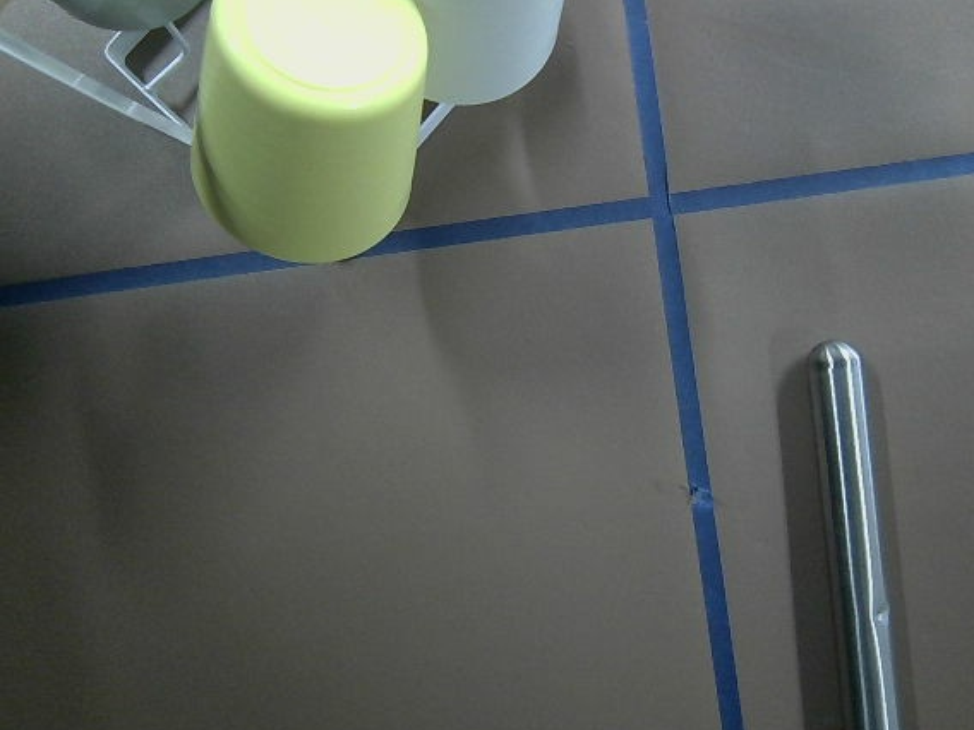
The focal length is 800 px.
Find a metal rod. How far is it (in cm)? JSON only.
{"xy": [832, 362], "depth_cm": 34.6}
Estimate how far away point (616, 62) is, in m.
0.362
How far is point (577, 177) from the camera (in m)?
0.362
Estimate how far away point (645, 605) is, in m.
0.362
